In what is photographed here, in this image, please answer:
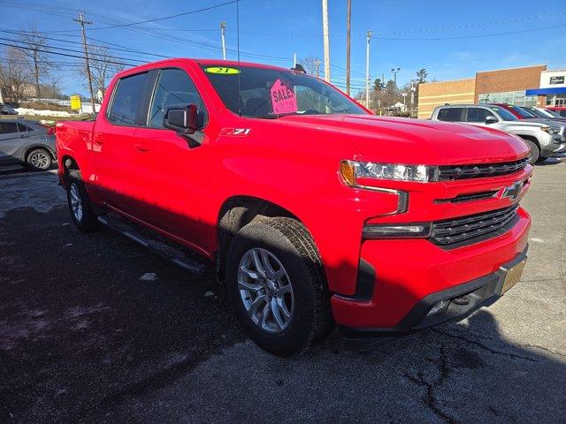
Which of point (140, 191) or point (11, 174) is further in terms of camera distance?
point (11, 174)

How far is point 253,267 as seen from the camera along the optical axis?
8.78ft

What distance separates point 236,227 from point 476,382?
1.78 m

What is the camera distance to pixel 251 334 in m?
2.70

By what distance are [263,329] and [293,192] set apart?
3.21 ft

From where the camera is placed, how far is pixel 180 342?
279 cm

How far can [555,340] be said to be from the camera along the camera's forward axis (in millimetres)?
2715

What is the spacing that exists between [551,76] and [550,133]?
53.3 metres

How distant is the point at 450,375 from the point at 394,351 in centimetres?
38

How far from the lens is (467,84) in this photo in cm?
6756

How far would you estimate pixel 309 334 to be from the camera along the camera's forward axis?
2.29 meters

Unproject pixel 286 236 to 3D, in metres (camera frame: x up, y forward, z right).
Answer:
(-0.14, 2.30, 0.02)

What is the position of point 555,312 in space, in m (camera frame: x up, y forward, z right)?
(-0.78, 3.10, 2.13)

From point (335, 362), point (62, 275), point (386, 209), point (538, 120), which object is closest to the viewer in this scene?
point (386, 209)

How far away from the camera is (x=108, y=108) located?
456 centimetres

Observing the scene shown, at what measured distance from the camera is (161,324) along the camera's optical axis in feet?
9.96

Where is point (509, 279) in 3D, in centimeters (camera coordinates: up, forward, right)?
(-40, 236, 135)

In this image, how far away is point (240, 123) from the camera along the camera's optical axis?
269 cm

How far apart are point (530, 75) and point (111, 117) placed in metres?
67.8

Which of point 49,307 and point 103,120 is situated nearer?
point 49,307

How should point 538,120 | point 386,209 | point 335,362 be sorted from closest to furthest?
point 386,209 → point 335,362 → point 538,120

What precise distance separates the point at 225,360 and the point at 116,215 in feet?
10.1

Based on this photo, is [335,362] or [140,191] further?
[140,191]
